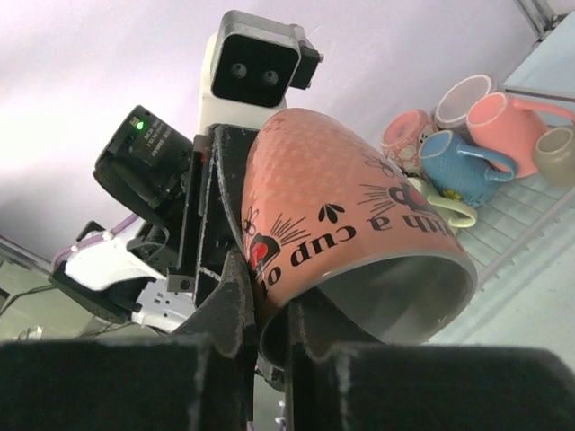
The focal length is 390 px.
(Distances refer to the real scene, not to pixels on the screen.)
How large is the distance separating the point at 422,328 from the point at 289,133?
0.286ft

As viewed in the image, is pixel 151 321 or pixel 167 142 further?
pixel 151 321

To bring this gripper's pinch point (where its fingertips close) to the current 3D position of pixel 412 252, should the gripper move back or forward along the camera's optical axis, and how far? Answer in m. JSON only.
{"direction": "back", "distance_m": 0.049}

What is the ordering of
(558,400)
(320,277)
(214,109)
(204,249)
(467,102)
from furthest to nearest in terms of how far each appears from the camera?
1. (467,102)
2. (214,109)
3. (204,249)
4. (320,277)
5. (558,400)

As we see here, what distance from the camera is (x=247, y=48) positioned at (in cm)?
20.0

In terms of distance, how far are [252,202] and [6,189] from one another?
78.8 centimetres

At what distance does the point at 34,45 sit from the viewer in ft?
2.087

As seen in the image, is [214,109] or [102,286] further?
[102,286]

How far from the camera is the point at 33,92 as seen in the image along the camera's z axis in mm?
664

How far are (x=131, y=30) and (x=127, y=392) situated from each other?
754mm

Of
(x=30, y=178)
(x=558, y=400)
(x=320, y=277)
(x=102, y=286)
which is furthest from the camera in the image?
(x=30, y=178)

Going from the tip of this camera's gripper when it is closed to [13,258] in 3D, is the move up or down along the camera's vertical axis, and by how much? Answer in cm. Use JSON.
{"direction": "down", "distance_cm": 6.6}

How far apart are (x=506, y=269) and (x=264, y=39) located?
1.567ft

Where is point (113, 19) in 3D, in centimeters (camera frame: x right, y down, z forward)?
(-29.5, -33.3, 64.4)

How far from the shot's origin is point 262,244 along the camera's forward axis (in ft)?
0.380

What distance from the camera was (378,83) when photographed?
2.556 ft

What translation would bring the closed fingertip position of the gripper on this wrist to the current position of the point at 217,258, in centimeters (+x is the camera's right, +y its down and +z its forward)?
(-2.8, 0.3, 3.5)

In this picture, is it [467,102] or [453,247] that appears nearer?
[453,247]

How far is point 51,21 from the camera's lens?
2.062ft

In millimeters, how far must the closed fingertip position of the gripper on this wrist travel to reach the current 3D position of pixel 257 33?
120

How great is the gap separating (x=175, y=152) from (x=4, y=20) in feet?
1.899

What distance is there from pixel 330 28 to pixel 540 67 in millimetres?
385

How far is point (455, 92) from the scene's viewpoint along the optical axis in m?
0.617

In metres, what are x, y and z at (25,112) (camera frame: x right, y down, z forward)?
(-0.468, -0.184, 0.673)

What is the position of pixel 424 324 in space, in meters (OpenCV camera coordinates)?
(0.050, 0.040, 0.143)

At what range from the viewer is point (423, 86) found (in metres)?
0.801

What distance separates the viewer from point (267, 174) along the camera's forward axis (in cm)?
13.4
